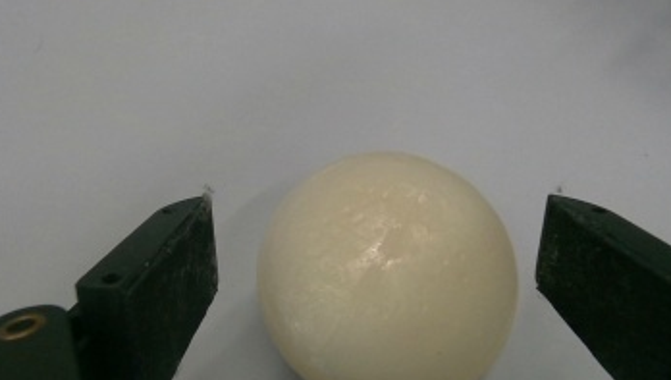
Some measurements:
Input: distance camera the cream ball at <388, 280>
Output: Its depth is about 101 millimeters.
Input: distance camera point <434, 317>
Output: Its depth is about 100 millimeters.
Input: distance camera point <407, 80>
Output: Its depth is about 178 millimeters.
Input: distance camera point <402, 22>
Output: Its depth is about 195 millimeters.
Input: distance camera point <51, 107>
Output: Its depth is about 169 millimeters.
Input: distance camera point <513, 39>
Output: Its depth is about 190 millimeters.
